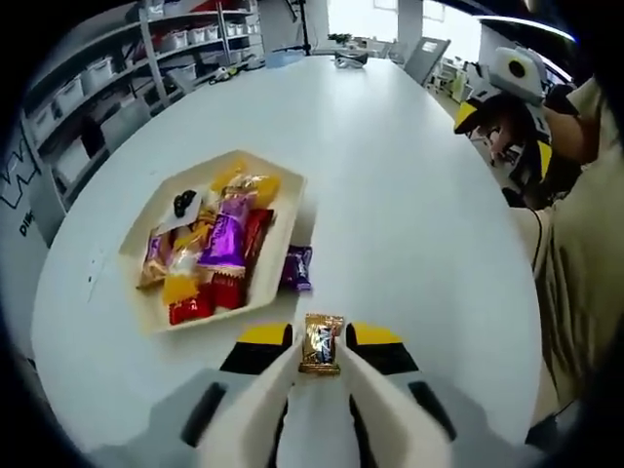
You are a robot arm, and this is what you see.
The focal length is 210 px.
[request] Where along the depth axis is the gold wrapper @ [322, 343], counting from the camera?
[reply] 126 mm.
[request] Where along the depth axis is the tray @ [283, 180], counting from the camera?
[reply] 191 mm.
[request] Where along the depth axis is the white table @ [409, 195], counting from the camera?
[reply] 208 mm.
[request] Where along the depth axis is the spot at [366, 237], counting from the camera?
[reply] 180 mm.
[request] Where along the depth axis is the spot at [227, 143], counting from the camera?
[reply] 305 mm.
